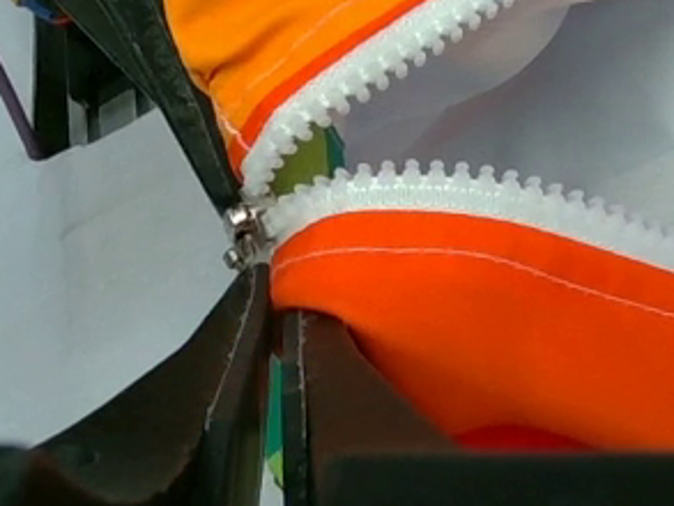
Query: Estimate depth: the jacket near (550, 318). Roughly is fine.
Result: Close to 13cm.
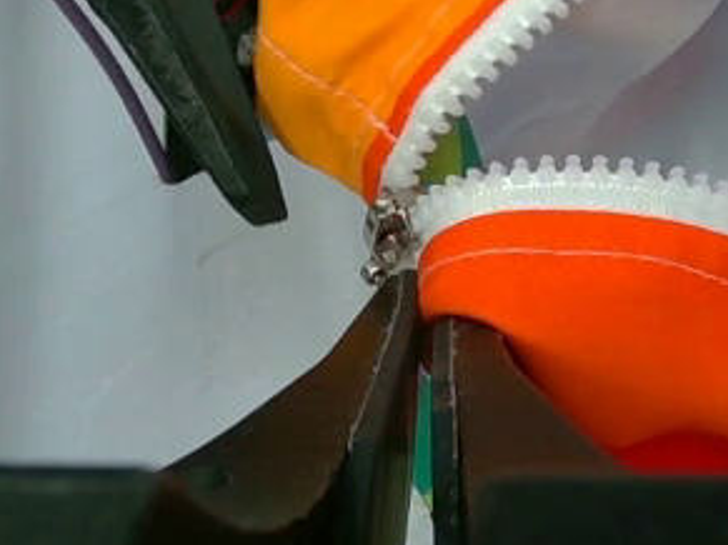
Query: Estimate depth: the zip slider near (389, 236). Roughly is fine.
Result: Close to 15cm.
